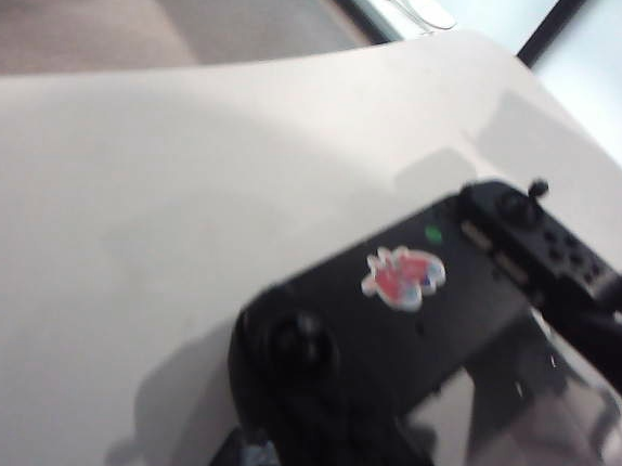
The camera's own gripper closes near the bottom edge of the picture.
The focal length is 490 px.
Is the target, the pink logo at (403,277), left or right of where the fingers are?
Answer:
right
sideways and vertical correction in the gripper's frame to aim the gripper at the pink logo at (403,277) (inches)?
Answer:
right: 3in, down: 2in
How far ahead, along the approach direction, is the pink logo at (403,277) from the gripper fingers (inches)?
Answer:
6in
